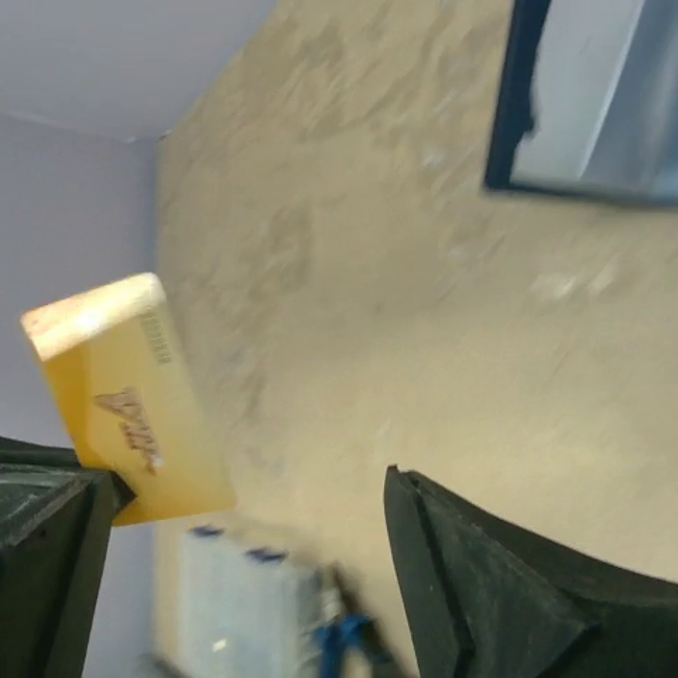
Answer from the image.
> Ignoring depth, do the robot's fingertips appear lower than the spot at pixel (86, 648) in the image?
No
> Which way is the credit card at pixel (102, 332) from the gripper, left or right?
Left
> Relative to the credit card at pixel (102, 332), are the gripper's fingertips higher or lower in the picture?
Lower
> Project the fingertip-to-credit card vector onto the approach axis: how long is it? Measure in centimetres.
6.9 centimetres
